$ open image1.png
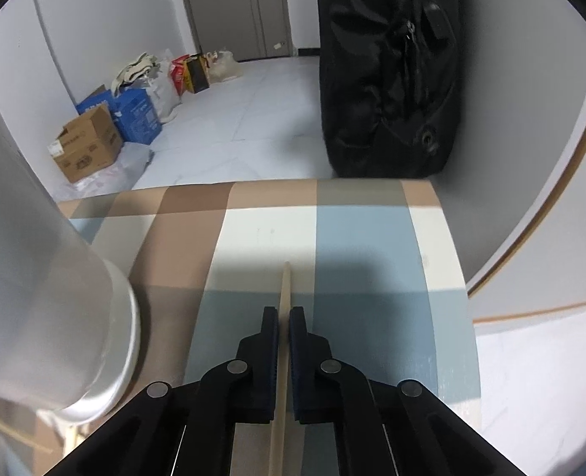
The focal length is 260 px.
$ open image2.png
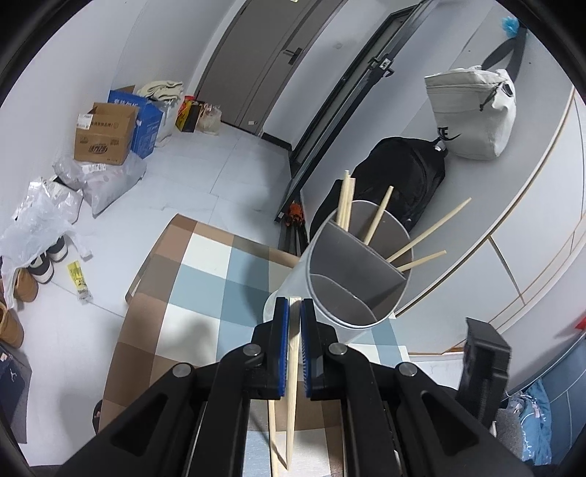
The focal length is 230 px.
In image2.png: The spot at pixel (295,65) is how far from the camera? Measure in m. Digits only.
1.665
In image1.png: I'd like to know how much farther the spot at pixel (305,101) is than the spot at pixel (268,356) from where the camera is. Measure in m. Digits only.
1.107
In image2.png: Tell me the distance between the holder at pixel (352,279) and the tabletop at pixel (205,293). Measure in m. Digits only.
0.169
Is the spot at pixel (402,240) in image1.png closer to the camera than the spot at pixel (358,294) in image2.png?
yes
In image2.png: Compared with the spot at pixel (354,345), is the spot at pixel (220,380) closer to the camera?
yes
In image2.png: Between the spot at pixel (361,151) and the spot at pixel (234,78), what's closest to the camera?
spot at pixel (361,151)
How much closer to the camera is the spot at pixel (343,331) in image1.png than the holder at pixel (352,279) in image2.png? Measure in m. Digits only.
0.115
